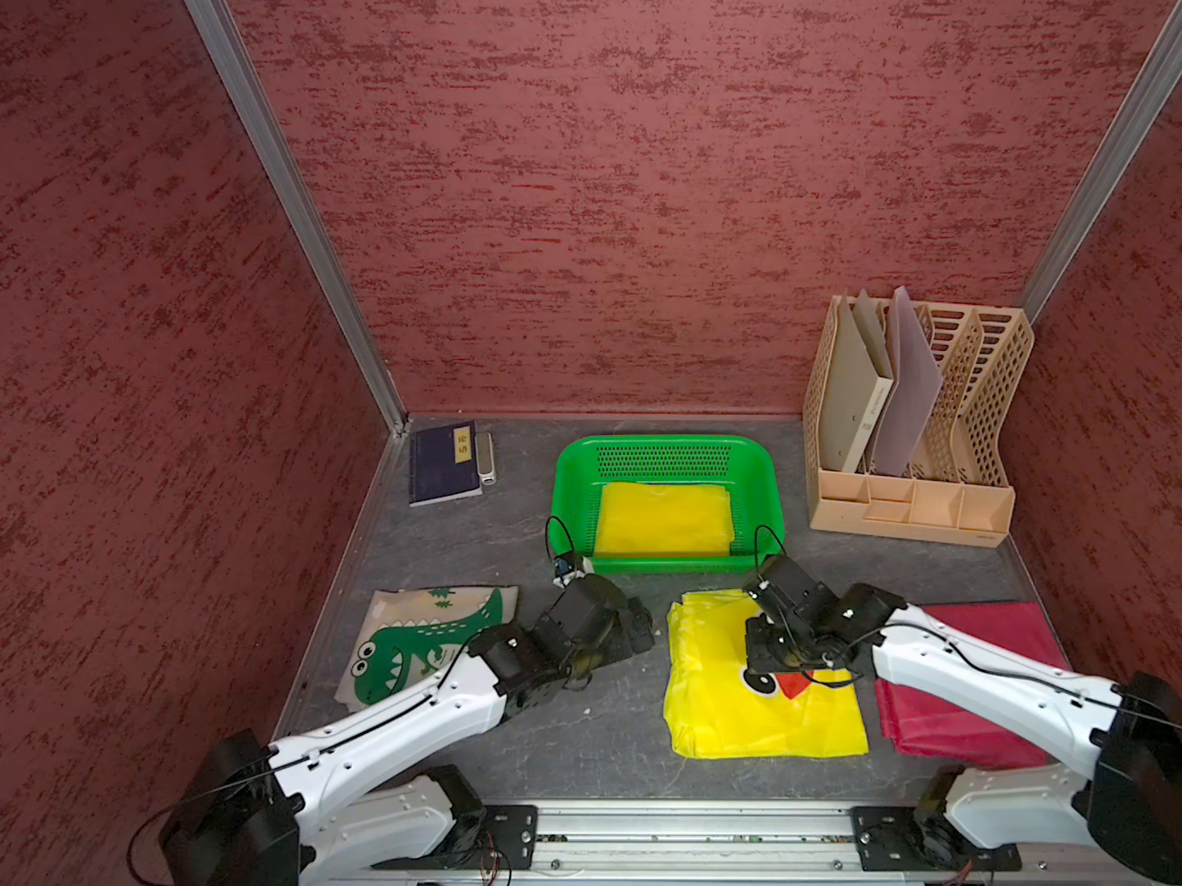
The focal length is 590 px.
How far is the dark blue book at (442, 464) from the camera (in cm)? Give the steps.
Edge pixels: (408, 470), (476, 457)
Real size ≈ 13.1 cm
Apparent size = √((476 − 408)² + (470 − 457)²) = 69 px
Distance from the camera = focal length × real size / apparent size = 590 × 13.1 / 69 = 112.0 cm
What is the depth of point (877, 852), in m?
0.74
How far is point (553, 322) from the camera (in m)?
1.09
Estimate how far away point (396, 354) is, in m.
1.15
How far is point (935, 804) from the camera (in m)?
0.66
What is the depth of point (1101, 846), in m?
0.46
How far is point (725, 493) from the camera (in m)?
1.09
